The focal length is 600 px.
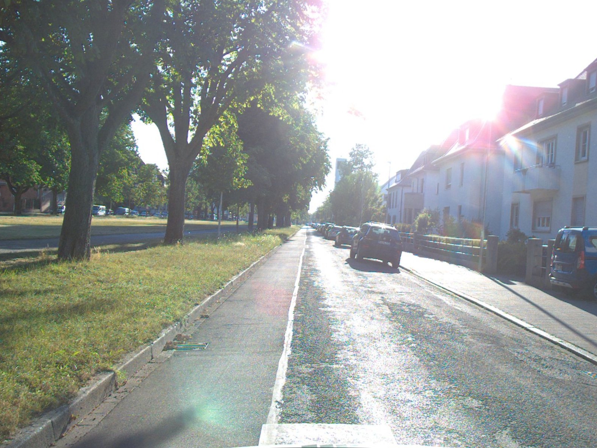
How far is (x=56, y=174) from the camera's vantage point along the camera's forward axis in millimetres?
60594

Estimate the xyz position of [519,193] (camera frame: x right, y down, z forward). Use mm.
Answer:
(12057, -1602, 32443)

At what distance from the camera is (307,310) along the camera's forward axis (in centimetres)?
1109

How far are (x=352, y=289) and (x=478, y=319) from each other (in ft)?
13.2

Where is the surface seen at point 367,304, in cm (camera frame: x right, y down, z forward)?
(138, 154, 1211)

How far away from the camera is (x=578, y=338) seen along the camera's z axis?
1013 centimetres

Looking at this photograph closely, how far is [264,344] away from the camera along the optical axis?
820cm

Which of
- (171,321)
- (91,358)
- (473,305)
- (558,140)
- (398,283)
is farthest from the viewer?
(558,140)

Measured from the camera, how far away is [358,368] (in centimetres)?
679

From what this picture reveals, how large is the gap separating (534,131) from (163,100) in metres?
19.8

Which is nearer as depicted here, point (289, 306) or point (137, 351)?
point (137, 351)

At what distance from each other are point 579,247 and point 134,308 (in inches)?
461

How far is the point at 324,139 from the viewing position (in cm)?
7257

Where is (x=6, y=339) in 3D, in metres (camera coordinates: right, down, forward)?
(-3.00, 1.14, 6.30)

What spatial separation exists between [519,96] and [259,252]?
30.7m

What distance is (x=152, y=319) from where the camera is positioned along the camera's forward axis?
8.48 metres

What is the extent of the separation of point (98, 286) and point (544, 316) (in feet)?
29.4

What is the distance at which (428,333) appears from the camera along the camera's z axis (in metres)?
9.23

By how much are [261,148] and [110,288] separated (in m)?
39.7

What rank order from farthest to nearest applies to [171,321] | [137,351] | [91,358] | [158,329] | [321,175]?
[321,175] → [171,321] → [158,329] → [137,351] → [91,358]

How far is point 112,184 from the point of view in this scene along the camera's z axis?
251 ft

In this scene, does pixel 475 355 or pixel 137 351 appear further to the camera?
pixel 475 355

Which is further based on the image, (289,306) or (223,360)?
(289,306)
